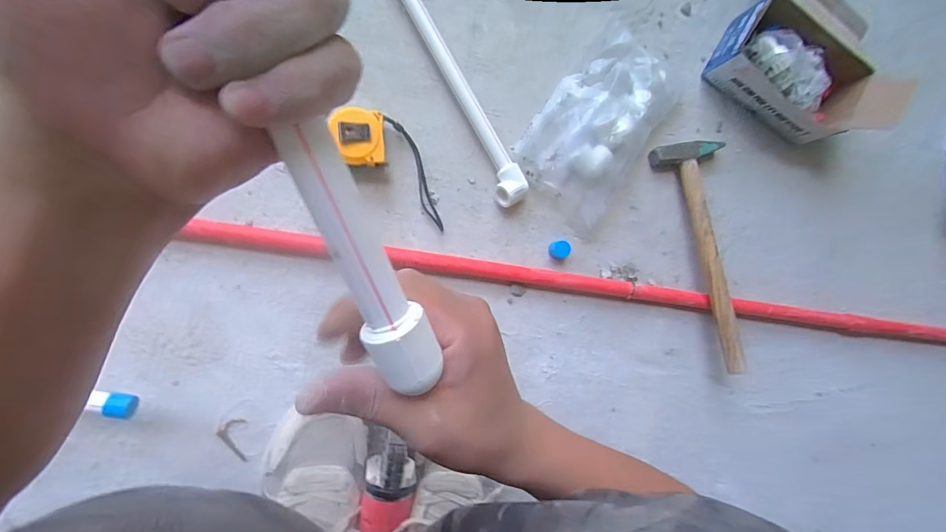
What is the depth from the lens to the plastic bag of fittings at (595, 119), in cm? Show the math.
Edges: (668, 62), (561, 210)
Physical size across the view ≈ 23.4 cm
Size in pixels = √((668 − 561)² + (210 − 62)²) = 183 px
Focal length ≈ 420 px
Depth = focal length × physical size ÷ size in pixels = 420 × 23.4 ÷ 183 = 53.7 cm
